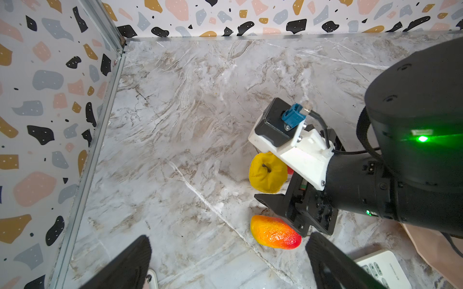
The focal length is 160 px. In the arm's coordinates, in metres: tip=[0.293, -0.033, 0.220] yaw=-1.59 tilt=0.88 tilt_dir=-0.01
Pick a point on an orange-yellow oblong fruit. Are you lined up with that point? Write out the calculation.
Orange-yellow oblong fruit: pixel (272, 233)
Going straight down, the gripper lands at: (228, 234)
Gap right in the picture ≈ 0.068 m
Gap up in the picture ≈ 0.002 m
Picture right, in the arm's axes = (cos(yaw), sin(yaw)) = (cos(-1.59), sin(-1.59)) = (-0.019, -1.000)
Picture up, in the arm's axes = (-sin(yaw), cos(yaw)) = (1.000, -0.019)
Move = gap right · picture right + gap up · picture up = 0.068 · (-0.019, -1.000) + 0.002 · (1.000, -0.019) = (0.001, -0.068) m
Goal = tip + move = (0.293, -0.033) + (0.001, -0.068) = (0.294, -0.101) m
Length of the move = √(0.001² + (-0.068)²) = 0.068 m
Lined up (within 0.02 m)? 0.068 ≥ 0.02, so no
